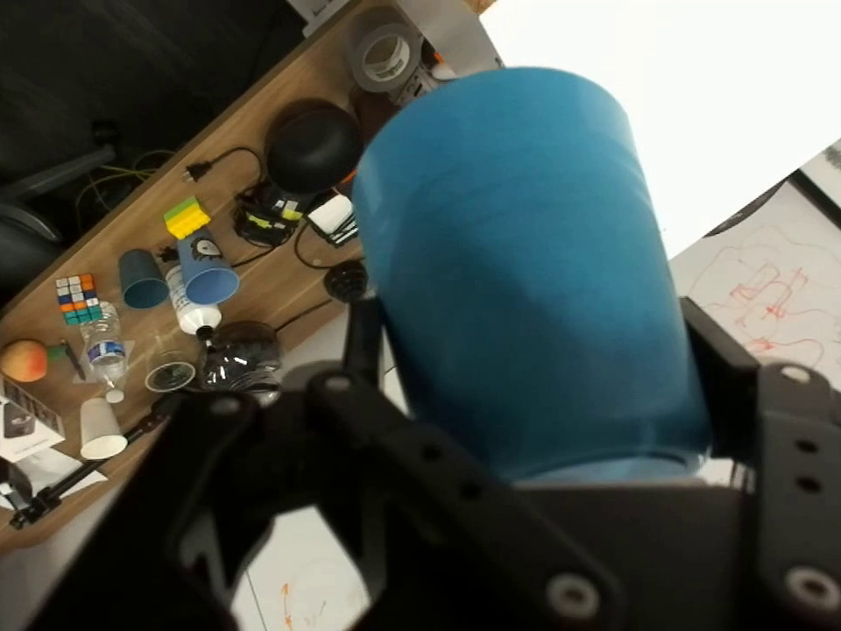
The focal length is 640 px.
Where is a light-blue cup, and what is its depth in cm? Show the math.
Position in the image: (510, 235)
Edges: (388, 327), (664, 251)
Apparent size = sqrt((664 - 388)^2 + (327 - 251)^2) = 286 px
Real size: about 6.4 cm
Depth = focal length * real size / apparent size = 640 * 6.4 / 286 = 14.3 cm
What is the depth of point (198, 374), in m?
1.178
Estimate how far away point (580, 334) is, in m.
0.124
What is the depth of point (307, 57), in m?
0.853
